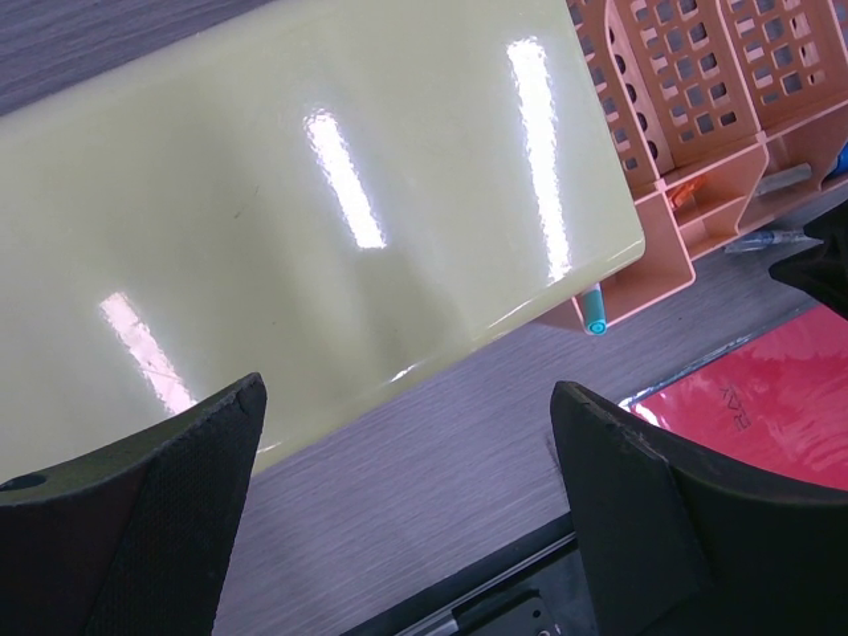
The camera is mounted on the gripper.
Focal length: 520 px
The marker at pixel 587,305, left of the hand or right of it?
right
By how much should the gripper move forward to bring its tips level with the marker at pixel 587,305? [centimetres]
13.1 cm
